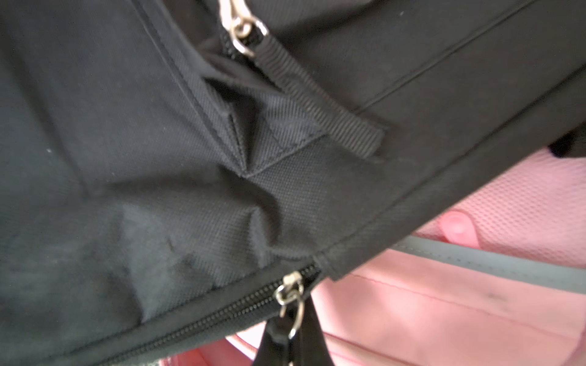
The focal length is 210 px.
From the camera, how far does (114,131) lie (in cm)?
9.0

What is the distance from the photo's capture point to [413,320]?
0.346ft

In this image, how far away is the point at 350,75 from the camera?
7.4 centimetres

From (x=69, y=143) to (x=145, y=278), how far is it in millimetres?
71

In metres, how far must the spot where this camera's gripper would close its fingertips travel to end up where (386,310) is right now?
0.055

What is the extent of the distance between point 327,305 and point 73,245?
0.126m

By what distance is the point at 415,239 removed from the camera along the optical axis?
0.374ft

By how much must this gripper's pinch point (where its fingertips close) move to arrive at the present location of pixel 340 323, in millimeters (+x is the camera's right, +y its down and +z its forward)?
(27, 24, 21)

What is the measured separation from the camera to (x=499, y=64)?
71mm

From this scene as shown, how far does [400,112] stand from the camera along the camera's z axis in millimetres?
71

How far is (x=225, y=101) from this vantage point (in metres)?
0.071

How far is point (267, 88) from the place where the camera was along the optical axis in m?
0.070

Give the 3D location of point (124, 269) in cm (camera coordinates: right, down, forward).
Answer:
(-6.8, 3.3, 8.4)

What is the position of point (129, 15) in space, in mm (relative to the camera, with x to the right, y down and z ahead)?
(-74, -71, 93)

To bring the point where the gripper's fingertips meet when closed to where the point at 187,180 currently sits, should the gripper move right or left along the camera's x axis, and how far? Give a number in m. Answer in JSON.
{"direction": "left", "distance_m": 0.042}

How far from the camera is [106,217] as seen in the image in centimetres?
8.5

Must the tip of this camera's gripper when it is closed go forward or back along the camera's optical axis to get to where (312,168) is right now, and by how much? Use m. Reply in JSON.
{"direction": "back", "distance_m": 0.020}

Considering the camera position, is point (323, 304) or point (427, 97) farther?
point (323, 304)

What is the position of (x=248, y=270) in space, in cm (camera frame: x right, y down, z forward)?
(-1.7, 3.4, 8.4)

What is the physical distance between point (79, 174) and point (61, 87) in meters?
0.042

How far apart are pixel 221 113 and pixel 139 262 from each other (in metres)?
0.065

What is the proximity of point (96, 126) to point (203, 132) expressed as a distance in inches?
2.19

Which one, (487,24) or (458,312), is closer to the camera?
(487,24)

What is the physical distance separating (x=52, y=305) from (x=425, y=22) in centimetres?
18.0
